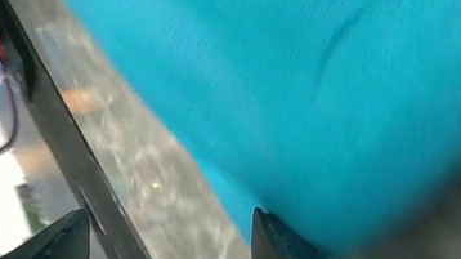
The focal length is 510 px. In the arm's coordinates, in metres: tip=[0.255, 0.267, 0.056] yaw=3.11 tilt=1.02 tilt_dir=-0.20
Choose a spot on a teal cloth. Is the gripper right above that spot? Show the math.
Teal cloth: at (332, 21)
Spot straight below the gripper: (238, 190)
Gap right in the image: about 0.024 m
Gap up in the image: about 0.067 m
Image right, in the arm's axes = (cos(yaw), sin(yaw)) = (cos(3.11), sin(3.11)) = (-1.000, 0.032)
Image up, in the arm's axes = (-sin(yaw), cos(yaw)) = (-0.032, -1.000)
Move = gap right * image right + gap up * image up = 0.024 * (-1.000, 0.032) + 0.067 * (-0.032, -1.000) = (-0.026, -0.066) m
Target = tip + move = (0.255, 0.267) + (-0.026, -0.066) = (0.229, 0.201) m
Length of the move = sqrt((-0.026)^2 + (-0.066)^2) = 0.071 m
Lined up (within 0.02 m)? 0.071 >= 0.02, so no
